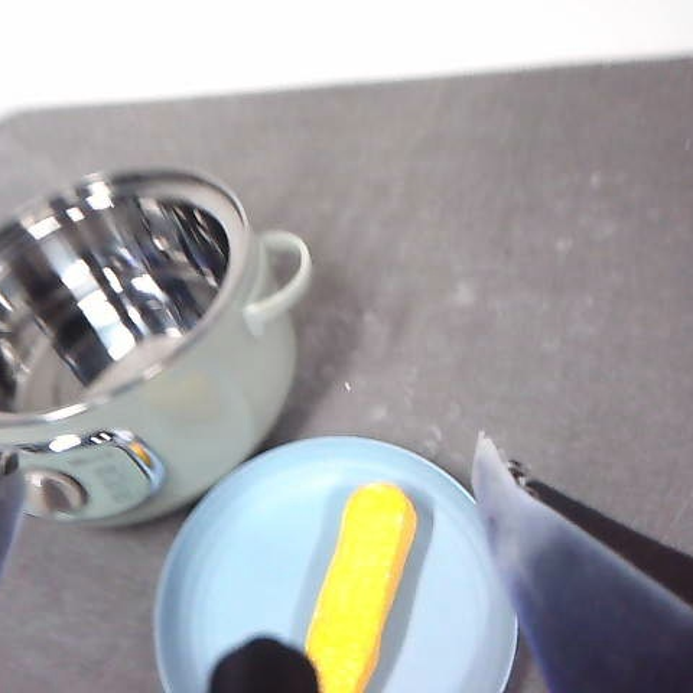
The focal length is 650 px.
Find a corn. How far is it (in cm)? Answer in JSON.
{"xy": [358, 585], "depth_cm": 34.1}
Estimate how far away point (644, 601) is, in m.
0.085
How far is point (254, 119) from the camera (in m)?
0.790
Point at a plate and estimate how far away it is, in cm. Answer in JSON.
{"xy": [243, 579], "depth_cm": 39.7}
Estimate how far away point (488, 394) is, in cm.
44.2
